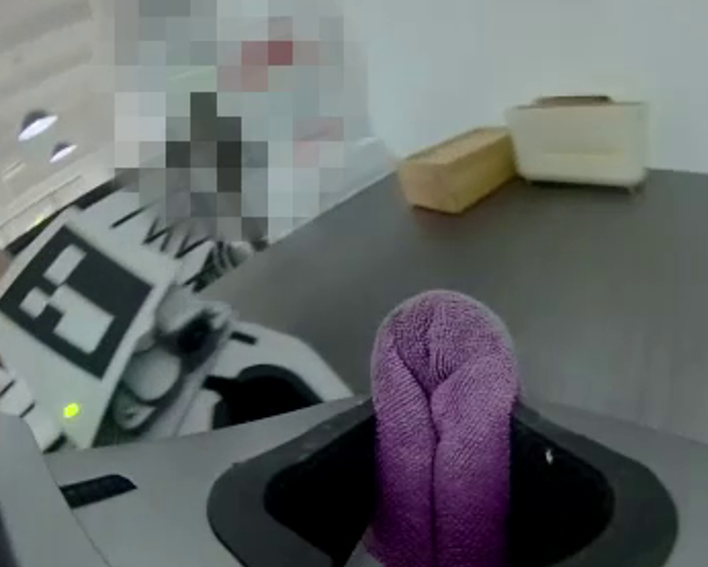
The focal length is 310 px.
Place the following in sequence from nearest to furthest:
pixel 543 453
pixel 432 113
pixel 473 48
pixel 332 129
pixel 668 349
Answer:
pixel 543 453, pixel 668 349, pixel 473 48, pixel 432 113, pixel 332 129

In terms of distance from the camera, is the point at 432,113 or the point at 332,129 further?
the point at 332,129

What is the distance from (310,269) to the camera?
0.462 m

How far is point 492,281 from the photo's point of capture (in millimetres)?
300

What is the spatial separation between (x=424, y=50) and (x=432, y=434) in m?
0.702

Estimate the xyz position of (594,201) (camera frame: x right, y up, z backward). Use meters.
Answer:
(0.335, 0.112, -0.339)

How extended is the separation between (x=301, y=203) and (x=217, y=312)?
0.510m

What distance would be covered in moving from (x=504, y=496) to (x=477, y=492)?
0.010 meters

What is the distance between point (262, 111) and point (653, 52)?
0.754 meters

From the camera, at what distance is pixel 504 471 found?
0.081 m

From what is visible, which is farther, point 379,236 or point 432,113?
point 432,113

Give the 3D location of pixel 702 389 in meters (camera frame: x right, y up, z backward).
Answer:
(0.226, -0.084, -0.122)

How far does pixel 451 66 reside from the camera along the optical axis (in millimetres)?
512

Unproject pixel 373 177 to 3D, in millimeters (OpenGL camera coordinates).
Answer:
(41, 262, -737)

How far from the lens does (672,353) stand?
0.153 meters

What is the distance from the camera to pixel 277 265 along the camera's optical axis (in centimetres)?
51.3

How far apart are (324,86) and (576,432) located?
761mm

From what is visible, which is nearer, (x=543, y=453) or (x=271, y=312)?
(x=543, y=453)

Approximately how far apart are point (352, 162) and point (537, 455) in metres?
0.706

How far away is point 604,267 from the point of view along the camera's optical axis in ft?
0.808

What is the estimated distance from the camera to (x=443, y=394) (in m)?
0.092

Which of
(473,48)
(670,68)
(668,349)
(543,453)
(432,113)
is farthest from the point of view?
(432,113)

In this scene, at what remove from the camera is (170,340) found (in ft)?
0.457
